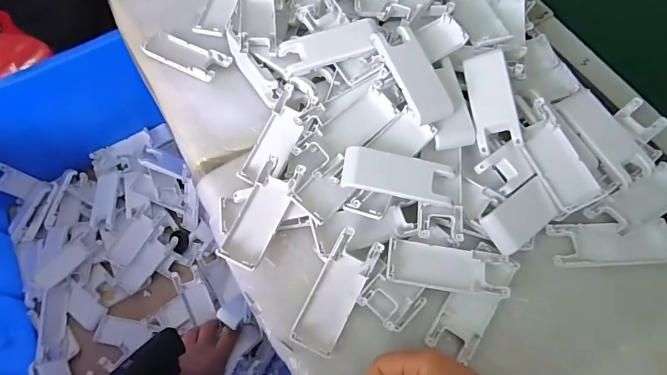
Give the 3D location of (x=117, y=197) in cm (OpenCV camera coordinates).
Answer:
(-34.9, 1.6, 68.0)

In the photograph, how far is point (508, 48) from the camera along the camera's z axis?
0.425 meters

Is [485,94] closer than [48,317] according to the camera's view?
Yes

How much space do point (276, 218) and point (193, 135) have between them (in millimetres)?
143

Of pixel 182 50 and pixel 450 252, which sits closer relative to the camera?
pixel 450 252

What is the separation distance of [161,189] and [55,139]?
0.606 feet

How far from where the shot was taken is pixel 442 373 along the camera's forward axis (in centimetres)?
30.2

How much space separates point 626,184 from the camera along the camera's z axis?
386mm

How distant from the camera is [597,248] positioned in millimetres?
372

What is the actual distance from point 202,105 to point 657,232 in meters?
0.455

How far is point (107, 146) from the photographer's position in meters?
0.720

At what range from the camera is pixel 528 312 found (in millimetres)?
376

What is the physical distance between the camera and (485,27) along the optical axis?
446mm

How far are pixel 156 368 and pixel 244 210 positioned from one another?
20.2cm

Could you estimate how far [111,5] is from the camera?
21.05 inches

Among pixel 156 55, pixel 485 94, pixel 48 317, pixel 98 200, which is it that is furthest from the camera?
pixel 98 200

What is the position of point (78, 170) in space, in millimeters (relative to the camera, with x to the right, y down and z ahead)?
(-431, -29, 711)

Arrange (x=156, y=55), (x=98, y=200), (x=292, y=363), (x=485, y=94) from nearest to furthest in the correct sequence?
(x=292, y=363) → (x=485, y=94) → (x=156, y=55) → (x=98, y=200)

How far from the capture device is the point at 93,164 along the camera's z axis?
71.6 centimetres

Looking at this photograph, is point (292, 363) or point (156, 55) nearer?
point (292, 363)

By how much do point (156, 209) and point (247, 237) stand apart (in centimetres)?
36.4

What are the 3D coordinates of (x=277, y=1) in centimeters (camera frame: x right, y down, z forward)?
(-6.4, -21.2, 47.8)

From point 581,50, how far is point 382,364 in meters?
0.417
